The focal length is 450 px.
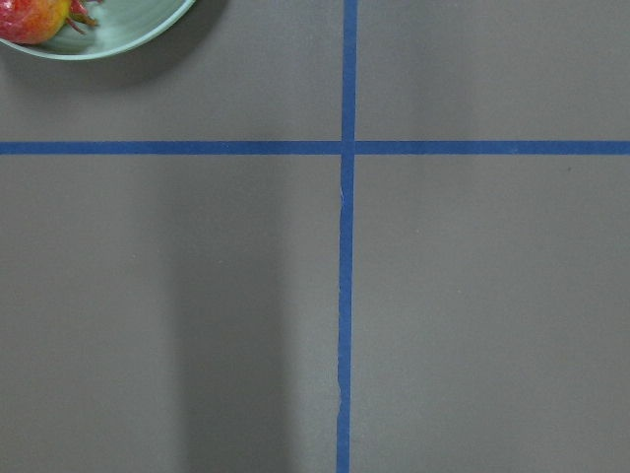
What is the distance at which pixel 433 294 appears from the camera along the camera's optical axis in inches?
13.84

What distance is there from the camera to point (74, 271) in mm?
365

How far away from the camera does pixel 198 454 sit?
369 mm

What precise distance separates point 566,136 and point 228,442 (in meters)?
0.354

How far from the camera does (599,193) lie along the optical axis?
0.340m

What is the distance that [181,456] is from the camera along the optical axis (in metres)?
0.369

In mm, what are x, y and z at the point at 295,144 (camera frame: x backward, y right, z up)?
(-350, -15, 70)

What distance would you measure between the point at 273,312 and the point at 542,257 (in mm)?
212

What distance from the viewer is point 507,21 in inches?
13.22

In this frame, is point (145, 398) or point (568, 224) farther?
point (145, 398)

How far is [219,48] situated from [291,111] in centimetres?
7.4

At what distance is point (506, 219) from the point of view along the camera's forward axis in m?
0.345

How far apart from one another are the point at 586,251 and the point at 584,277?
2.0cm

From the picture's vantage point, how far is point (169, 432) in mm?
369

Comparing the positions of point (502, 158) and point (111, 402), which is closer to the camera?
point (502, 158)

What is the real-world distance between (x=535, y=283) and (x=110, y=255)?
0.332 meters

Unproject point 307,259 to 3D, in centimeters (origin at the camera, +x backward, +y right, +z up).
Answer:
(-35.5, -0.6, -1.9)

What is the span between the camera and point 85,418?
37.2cm

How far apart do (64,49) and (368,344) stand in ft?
1.041

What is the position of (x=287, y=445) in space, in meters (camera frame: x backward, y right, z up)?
(-0.364, -0.022, -0.169)

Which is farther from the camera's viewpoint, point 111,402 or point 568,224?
point 111,402
